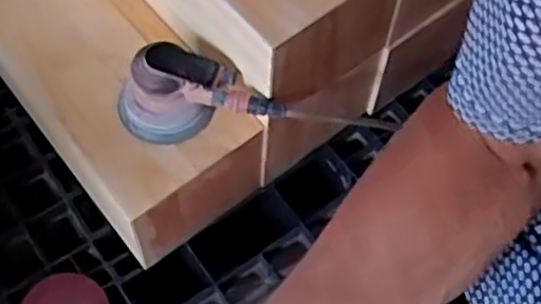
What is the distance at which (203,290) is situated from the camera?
3.081 ft

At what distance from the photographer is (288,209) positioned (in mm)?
983

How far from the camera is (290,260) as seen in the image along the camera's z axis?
106.9 centimetres

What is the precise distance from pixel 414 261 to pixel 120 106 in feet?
1.806

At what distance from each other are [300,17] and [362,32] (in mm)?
132

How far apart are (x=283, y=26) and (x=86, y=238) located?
0.430m

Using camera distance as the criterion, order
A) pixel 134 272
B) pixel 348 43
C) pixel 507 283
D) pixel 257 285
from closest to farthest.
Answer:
pixel 507 283
pixel 348 43
pixel 134 272
pixel 257 285

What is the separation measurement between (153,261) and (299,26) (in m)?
0.385

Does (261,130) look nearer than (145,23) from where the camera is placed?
Yes

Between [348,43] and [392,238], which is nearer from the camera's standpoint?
[392,238]

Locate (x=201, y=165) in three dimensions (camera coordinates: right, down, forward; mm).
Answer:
(-81, 15, 835)

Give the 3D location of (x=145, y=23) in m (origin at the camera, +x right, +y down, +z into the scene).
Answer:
(-0.172, -0.176, 0.968)

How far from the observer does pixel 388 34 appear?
888 mm

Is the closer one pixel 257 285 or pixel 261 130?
pixel 261 130

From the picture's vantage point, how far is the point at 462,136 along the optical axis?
407 mm

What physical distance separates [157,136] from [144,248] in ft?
0.467

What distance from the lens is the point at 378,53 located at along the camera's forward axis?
0.922 metres

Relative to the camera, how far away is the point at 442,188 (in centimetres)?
40.2

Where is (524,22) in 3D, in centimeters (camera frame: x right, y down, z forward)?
(10.1, -5.2, 29.4)

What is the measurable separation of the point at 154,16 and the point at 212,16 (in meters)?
0.200

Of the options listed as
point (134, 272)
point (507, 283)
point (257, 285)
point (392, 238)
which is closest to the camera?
point (392, 238)

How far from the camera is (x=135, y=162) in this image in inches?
33.11

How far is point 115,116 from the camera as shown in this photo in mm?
875
